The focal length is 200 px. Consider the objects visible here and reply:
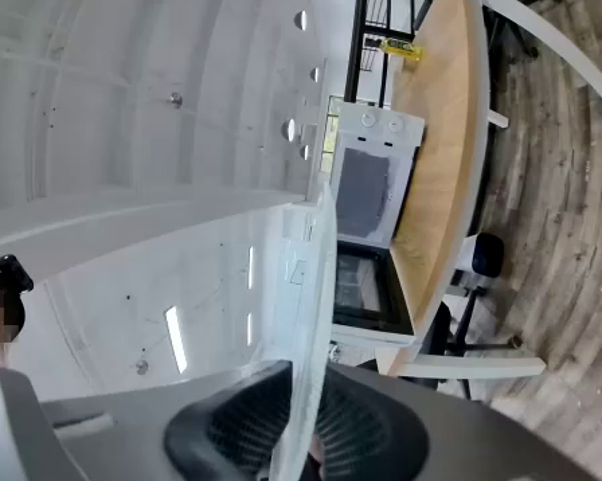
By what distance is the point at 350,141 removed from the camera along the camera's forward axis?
616 mm

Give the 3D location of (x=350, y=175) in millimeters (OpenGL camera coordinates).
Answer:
(163, 220, -660)

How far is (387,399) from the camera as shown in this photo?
59 millimetres

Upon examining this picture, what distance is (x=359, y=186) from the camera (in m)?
0.671

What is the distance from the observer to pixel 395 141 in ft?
1.848

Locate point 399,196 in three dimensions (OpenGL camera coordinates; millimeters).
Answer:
(339, 155, -657)

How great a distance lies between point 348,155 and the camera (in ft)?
2.075

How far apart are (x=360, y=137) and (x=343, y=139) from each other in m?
0.056

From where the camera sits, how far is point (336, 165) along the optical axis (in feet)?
2.131

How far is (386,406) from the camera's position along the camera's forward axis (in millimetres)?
55

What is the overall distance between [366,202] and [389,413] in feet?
2.286

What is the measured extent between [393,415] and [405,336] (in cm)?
38.2

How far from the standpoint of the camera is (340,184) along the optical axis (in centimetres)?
67.6

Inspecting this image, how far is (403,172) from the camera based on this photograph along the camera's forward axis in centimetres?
62.3

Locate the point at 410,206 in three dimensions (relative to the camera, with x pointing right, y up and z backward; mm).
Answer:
(351, 115, -606)
